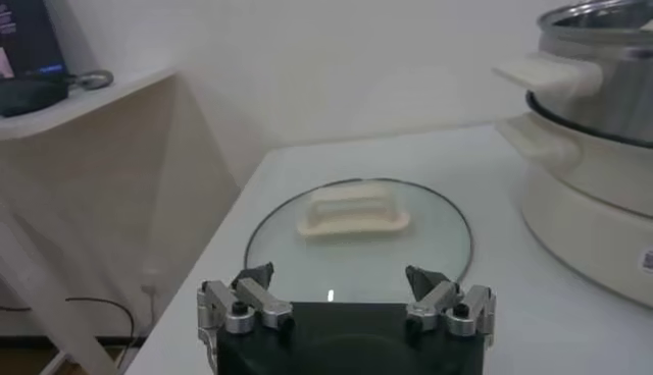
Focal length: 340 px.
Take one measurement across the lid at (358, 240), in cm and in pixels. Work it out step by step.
Actual size ~ 28.5 cm
Edge pixels: (250, 240), (472, 240)
Apparent size = 472 - 250 = 222 px
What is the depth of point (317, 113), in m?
0.705
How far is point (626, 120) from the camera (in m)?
0.231
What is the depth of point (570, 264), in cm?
31.9
